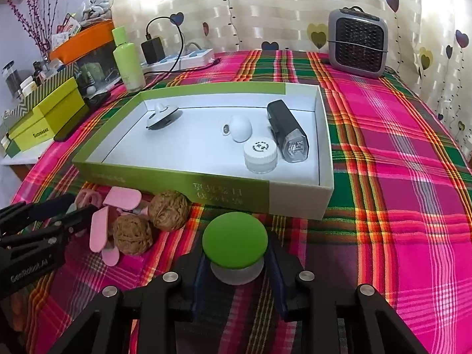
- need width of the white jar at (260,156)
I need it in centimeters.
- 2.6 cm
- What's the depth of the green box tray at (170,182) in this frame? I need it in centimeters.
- 14.1 cm
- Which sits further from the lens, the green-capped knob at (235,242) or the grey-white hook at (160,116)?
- the grey-white hook
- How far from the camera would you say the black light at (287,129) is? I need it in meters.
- 0.155 m
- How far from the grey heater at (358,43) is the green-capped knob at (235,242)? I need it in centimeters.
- 38.8 cm
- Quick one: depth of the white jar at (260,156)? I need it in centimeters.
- 15.0 cm
